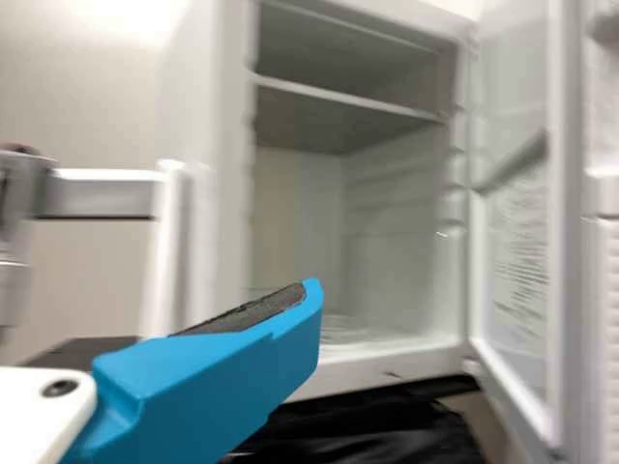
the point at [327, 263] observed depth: 73.1 centimeters
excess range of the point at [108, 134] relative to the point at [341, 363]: 57.1 centimeters
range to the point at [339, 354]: 44.3 centimeters
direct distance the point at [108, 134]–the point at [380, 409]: 85.8 centimeters
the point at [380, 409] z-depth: 44.9 centimeters
